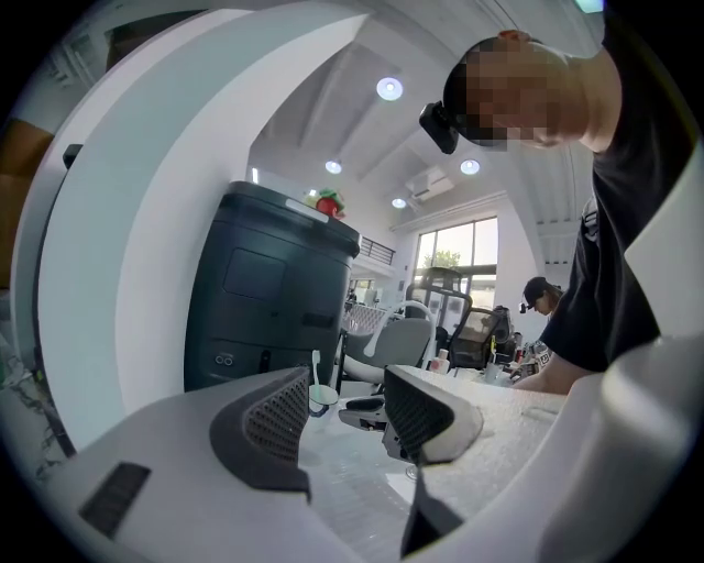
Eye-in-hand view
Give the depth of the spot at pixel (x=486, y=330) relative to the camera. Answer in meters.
1.39 m.
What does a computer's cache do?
It keeps frequently used data close at hand so it can be accessed faster.
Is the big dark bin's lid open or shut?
The lid of the big dark bin is shut.
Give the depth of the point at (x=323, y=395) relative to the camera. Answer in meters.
0.32 m.
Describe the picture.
A fisheye view past two gripper jaws shows a bright workspace with a large dark bin, office chairs, a toothbrush, and people in dark shirts wearing head-mounted devices.
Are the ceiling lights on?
Yes, they're on.
